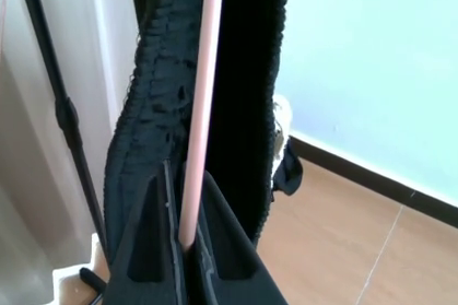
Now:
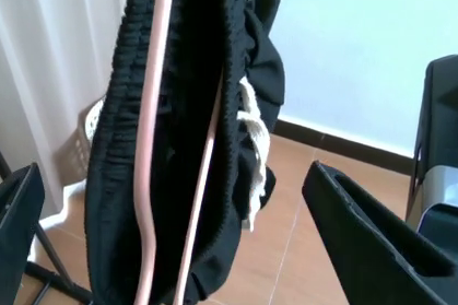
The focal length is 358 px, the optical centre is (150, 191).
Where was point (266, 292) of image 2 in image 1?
out of view
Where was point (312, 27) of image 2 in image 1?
[417, 77]
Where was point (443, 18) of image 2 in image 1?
out of view
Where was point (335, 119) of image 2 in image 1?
[430, 177]
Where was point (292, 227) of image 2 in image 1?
[363, 287]
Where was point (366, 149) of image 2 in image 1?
out of view
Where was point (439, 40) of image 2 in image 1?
out of view
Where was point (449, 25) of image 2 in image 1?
out of view
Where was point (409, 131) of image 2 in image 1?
out of view
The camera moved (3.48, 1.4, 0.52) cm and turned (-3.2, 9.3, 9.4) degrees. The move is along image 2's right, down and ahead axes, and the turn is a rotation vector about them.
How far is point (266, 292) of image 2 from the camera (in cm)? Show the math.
Same point in image 1: out of view, so can't triangulate
Depth ≈ 118.6 cm
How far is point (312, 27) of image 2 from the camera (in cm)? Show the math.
Same point in image 1: (417, 77)
Lens distortion: too large to triangulate
Depth ≈ 123.0 cm
